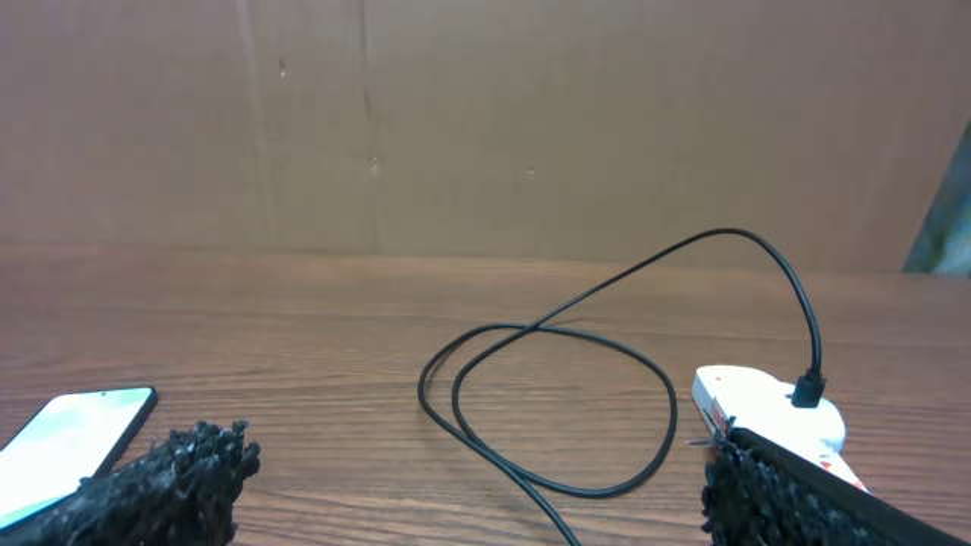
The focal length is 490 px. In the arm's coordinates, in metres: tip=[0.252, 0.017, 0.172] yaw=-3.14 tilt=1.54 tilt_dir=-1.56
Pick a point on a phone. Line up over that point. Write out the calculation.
Phone: at (69, 445)
Spot straight below the gripper: below the picture
Error right in the picture ≈ -0.275 m
Error up in the picture ≈ 0.167 m
Picture right, in the arm's axes = (cos(yaw), sin(yaw)) = (cos(-3.14), sin(-3.14)) = (-1.000, -0.002)
Picture up, in the arm's axes = (-sin(yaw), cos(yaw)) = (0.002, -1.000)
Move = error right · picture right + error up · picture up = -0.275 · (-1.000, -0.002) + 0.167 · (0.002, -1.000) = (0.275, -0.166) m
New position = tip + move = (0.252, 0.017) + (0.275, -0.166) = (0.527, -0.149) m
Distance to move = √(0.275² + (-0.166)²) = 0.321 m
Lined up to begin with (within 0.02 m)? 0.321 ≥ 0.02, so no
